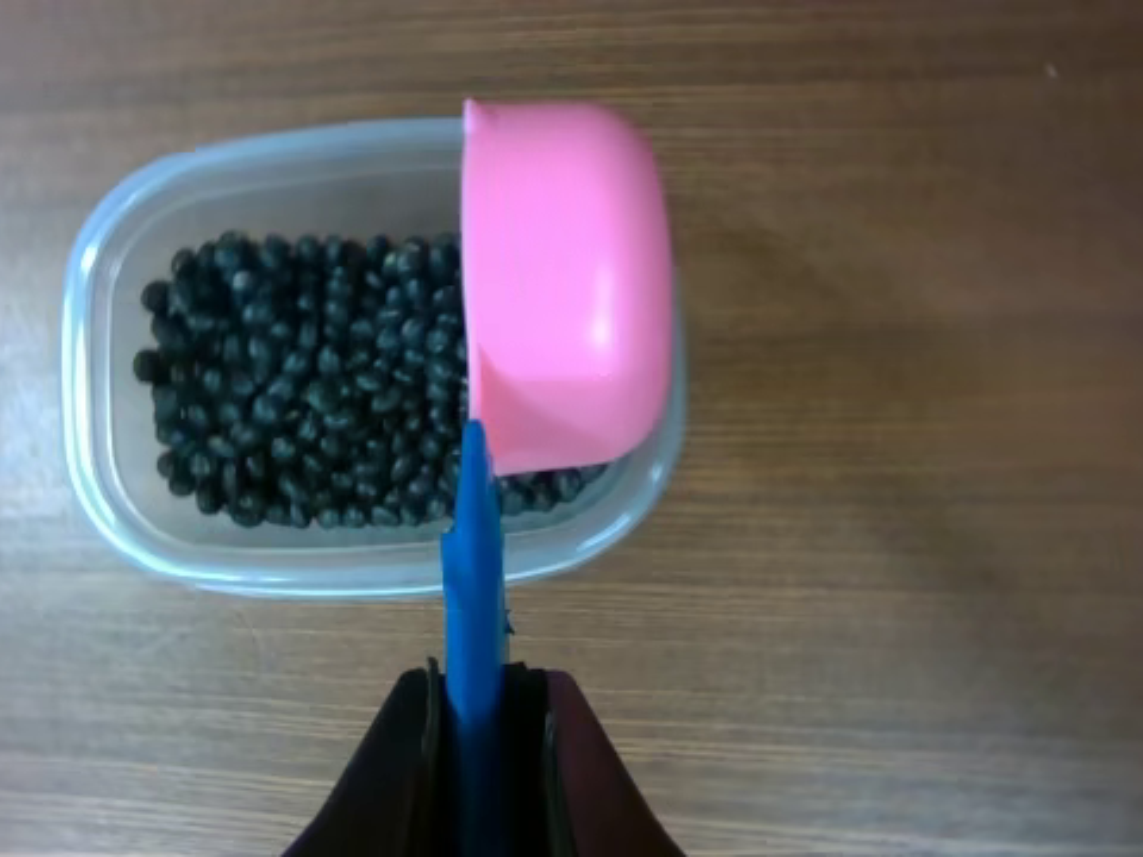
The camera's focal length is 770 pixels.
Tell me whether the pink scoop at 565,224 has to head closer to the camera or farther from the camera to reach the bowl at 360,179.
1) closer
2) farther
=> 2
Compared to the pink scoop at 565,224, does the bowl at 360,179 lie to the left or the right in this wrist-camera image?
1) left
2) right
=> 1
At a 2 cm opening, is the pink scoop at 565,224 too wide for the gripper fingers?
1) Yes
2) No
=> 1
